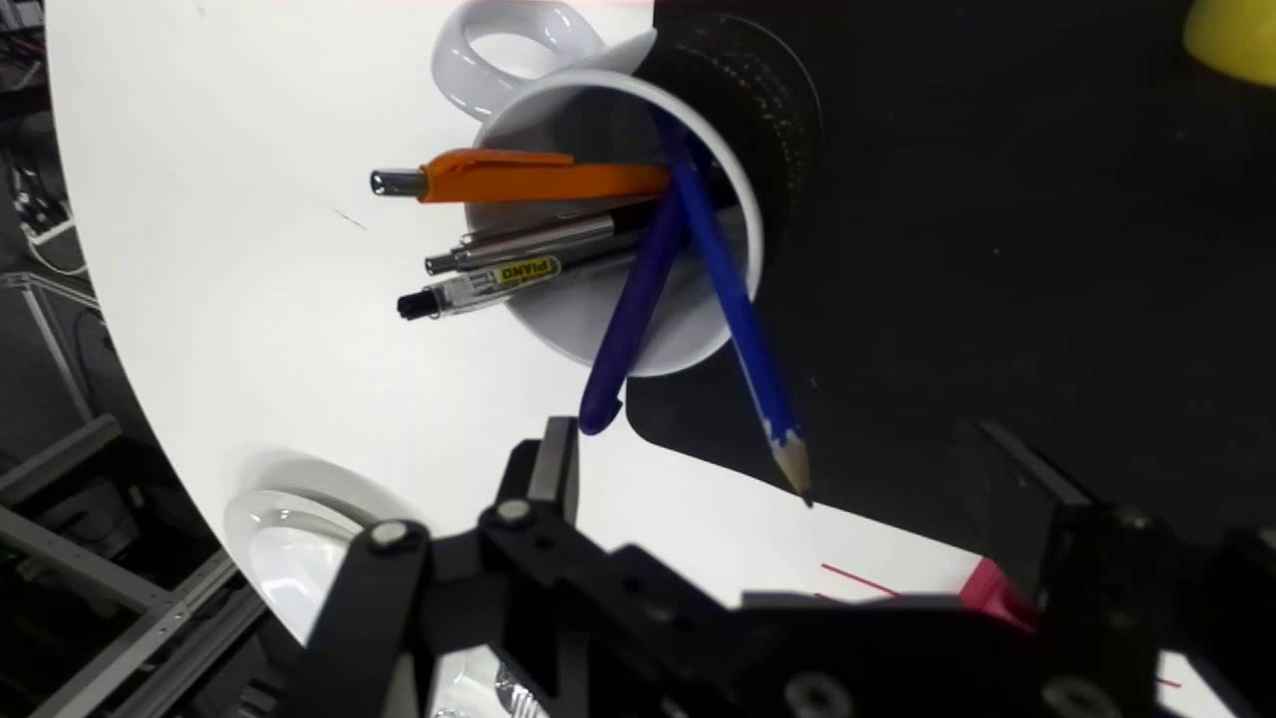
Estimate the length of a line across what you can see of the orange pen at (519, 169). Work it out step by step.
Actual size ≈ 1.4 cm
Edges: (519, 152), (519, 202)
Apparent size = 202 - 152 = 50 px
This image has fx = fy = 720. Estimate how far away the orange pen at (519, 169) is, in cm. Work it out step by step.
Depth = focal length · actual size / apparent size = 720 · 1.4 / 50 = 20.2 cm
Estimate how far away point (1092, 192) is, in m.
0.24
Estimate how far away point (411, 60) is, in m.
0.32
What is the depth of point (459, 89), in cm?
20.8
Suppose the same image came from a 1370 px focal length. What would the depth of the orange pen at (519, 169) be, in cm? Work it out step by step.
Depth = focal length · actual size / apparent size = 1370 · 1.4 / 50 = 38.4 cm
